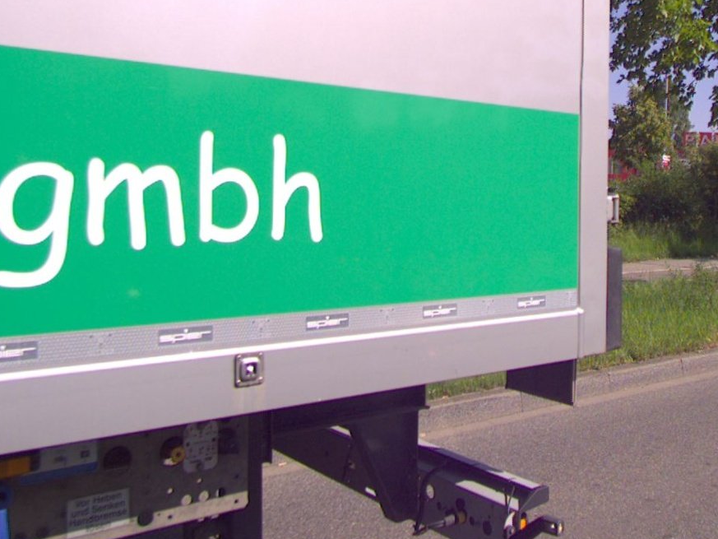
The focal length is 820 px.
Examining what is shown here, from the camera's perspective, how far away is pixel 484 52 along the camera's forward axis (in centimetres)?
202

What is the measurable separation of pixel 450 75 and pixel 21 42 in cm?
88

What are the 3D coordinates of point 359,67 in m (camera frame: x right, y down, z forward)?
(0.00, -0.39, 1.62)

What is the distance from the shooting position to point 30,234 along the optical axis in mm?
1390

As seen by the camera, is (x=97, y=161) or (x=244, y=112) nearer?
(x=97, y=161)

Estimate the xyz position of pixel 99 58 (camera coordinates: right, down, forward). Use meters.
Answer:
(-0.44, -0.35, 1.41)

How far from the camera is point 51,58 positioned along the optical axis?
1.37 meters

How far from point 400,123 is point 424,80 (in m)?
0.19

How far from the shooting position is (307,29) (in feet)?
5.06

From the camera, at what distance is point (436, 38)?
1.80 metres

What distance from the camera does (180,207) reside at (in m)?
1.52

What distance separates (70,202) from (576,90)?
1.42 m

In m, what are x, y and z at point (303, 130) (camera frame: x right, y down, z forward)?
(-0.10, -0.26, 1.57)

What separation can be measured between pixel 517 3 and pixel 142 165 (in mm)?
937

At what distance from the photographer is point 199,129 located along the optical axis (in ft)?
4.77

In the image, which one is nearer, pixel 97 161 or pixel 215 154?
pixel 97 161

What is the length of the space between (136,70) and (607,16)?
144cm

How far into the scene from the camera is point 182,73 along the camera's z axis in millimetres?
1466

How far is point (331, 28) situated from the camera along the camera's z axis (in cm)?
159

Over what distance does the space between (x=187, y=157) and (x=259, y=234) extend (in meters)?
0.41
